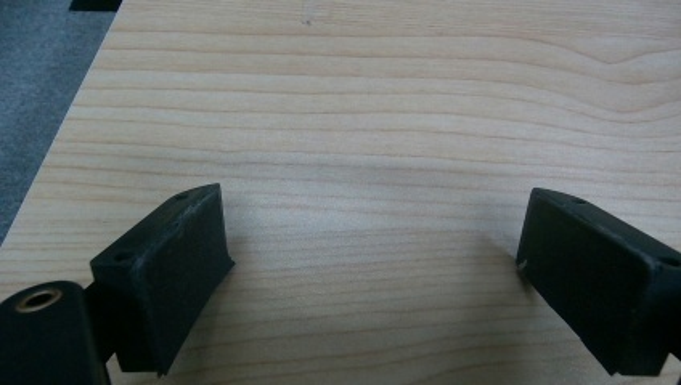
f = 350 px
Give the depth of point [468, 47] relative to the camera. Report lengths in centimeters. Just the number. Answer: 14.2
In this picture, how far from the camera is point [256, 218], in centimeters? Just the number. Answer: 11.0
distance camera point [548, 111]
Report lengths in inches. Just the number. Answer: 5.0
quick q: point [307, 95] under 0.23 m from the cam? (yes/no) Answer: yes
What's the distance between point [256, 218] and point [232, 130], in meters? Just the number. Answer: 0.035
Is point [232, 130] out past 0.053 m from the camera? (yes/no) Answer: yes
